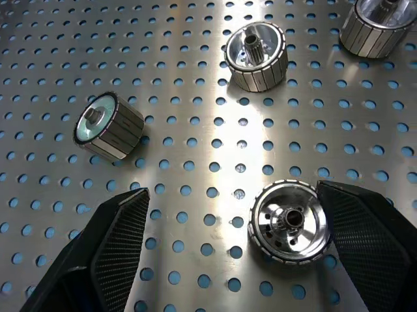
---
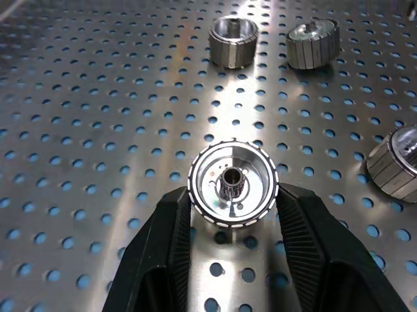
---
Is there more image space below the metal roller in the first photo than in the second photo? no
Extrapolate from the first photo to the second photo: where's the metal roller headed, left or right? right
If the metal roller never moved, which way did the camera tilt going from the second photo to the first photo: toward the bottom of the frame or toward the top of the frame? toward the top of the frame
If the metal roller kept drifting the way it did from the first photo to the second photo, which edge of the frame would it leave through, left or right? right
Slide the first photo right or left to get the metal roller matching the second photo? right
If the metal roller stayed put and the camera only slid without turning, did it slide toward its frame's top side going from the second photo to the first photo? yes
